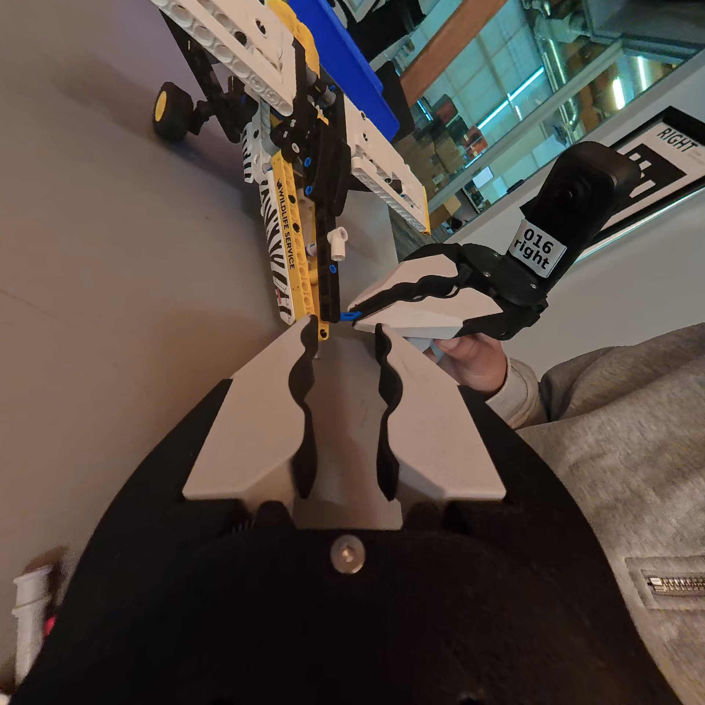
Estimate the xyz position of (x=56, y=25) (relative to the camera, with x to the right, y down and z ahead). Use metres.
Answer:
(-0.173, -0.190, 0.172)

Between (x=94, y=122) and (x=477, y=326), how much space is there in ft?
0.80

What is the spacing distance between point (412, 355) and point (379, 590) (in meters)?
0.07

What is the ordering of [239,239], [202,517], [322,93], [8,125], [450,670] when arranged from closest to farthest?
[450,670] < [202,517] < [8,125] < [322,93] < [239,239]

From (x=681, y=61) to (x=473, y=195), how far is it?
2.27m

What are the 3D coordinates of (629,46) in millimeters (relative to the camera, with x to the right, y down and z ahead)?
(2391, -2641, 2556)

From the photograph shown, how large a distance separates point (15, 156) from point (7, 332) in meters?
0.09

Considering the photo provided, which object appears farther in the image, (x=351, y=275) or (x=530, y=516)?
(x=351, y=275)

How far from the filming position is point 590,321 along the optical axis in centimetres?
232.5

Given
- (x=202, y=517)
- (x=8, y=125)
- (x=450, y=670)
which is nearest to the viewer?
(x=450, y=670)

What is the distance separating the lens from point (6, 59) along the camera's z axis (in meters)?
0.14

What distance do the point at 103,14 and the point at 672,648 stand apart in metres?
0.54

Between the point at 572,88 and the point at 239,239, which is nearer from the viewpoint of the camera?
the point at 239,239

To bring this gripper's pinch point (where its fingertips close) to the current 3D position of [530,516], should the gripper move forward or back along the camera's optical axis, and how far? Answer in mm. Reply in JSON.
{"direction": "back", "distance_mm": 93}

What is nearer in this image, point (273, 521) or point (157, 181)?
point (273, 521)

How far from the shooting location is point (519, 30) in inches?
177.82

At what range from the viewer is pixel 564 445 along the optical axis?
0.26 meters

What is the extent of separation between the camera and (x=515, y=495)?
2.49 inches

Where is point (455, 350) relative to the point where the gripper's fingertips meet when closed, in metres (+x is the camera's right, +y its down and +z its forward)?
(0.079, 0.013, 0.075)

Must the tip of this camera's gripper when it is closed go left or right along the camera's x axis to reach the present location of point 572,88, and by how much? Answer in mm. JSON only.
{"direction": "right", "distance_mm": 2123}

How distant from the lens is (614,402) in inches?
10.39

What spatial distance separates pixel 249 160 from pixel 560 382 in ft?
1.26

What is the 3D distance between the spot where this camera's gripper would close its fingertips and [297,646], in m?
0.12

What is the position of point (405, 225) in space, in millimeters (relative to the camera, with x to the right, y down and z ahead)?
(699, -1664, 3868)

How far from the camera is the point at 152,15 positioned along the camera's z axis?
10.09 inches

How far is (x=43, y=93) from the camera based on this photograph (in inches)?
5.76

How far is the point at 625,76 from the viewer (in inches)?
116.67
